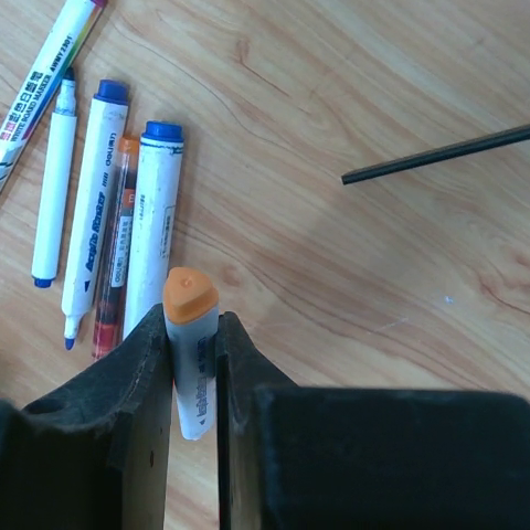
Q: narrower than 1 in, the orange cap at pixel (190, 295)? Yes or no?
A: Yes
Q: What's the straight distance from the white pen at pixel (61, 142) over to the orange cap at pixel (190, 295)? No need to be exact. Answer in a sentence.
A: From the white pen at pixel (61, 142) to the orange cap at pixel (190, 295) it is 4 in.
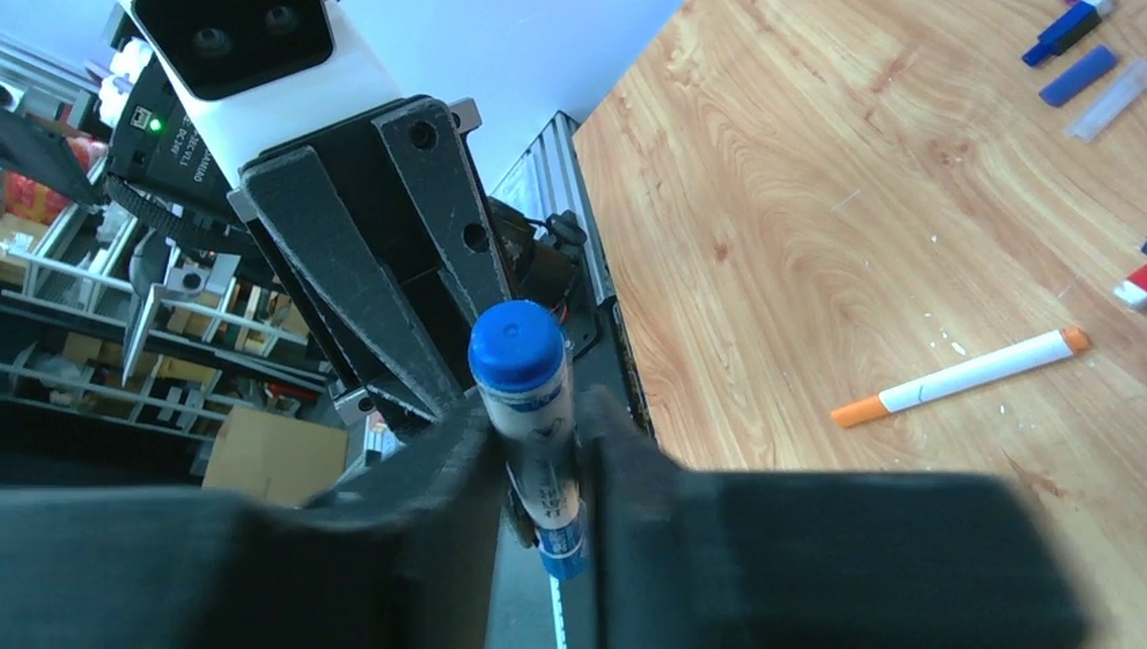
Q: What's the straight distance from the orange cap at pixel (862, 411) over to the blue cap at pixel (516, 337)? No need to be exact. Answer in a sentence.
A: From the orange cap at pixel (862, 411) to the blue cap at pixel (516, 337) it is 12 in.
